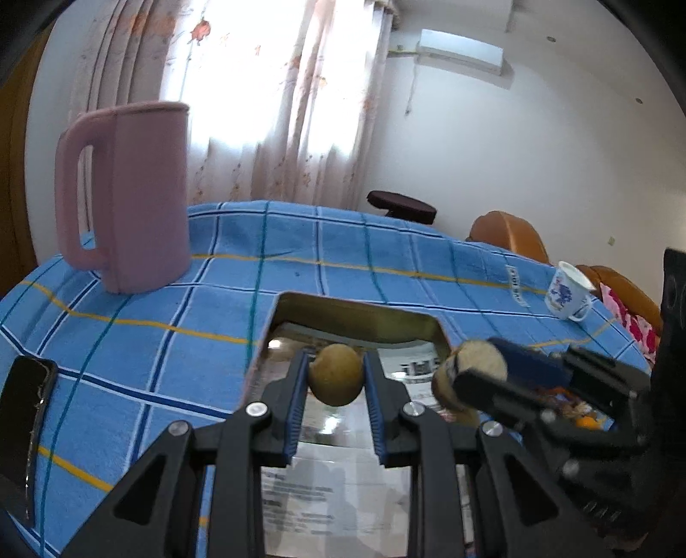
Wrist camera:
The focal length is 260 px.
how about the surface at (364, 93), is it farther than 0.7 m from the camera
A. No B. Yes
B

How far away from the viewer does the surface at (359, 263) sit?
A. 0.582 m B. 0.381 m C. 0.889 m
B

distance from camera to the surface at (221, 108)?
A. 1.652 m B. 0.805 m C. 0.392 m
B

